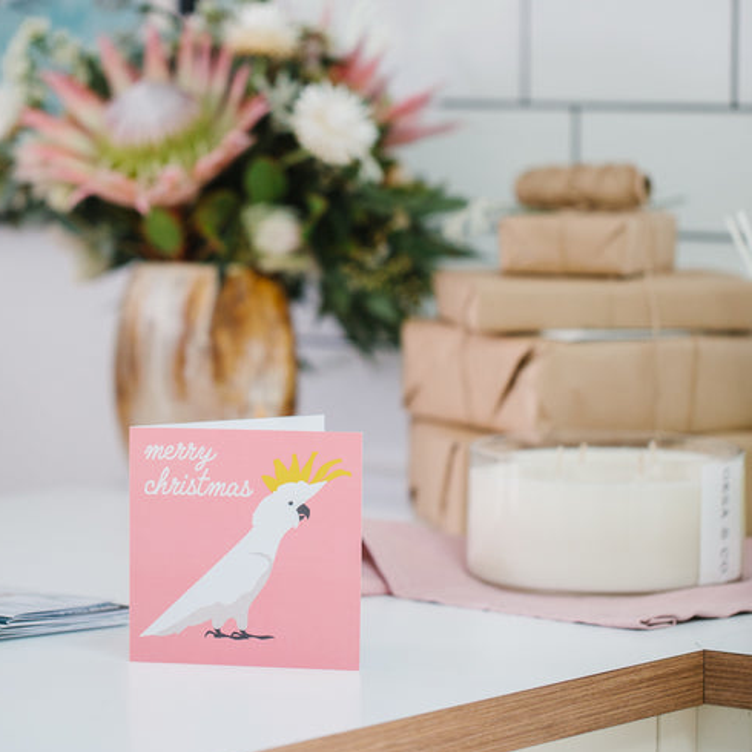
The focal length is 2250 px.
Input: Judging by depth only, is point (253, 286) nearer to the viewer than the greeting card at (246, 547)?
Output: no
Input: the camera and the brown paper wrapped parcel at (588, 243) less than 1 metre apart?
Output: no
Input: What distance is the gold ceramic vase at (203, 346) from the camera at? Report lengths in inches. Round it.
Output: The depth is 72 inches.
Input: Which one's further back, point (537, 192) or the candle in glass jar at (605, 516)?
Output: Point (537, 192), by depth.
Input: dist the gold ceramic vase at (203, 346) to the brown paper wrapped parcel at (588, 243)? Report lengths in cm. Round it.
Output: 37 centimetres
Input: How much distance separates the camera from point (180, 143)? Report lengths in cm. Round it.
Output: About 181 centimetres from the camera.
